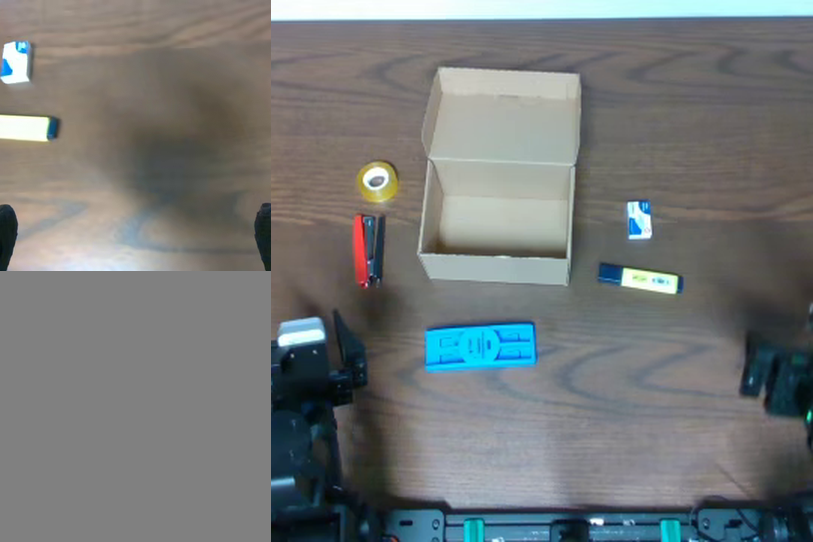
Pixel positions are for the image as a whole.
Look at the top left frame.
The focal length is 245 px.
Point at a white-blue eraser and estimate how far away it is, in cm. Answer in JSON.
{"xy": [14, 62], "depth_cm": 29.8}
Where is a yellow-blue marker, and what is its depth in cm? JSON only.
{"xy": [7, 127], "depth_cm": 27.0}
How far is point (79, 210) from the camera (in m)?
0.246
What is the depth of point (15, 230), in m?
0.097
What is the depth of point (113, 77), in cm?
29.8
